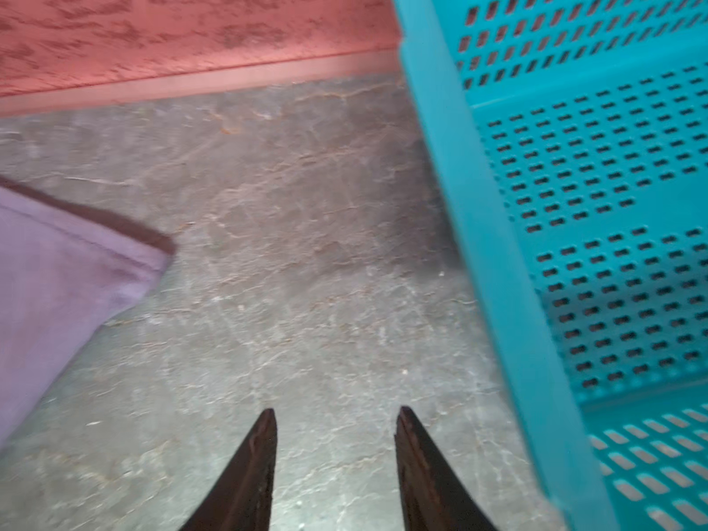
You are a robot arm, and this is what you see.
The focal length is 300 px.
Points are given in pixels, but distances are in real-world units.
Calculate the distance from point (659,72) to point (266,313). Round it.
0.31 m
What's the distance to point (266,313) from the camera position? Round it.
0.19 m
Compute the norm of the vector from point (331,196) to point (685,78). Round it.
0.25 m
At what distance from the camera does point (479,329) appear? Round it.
0.19 m
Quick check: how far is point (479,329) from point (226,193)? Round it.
0.19 m
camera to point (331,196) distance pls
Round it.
0.20 m
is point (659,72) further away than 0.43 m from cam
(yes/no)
No
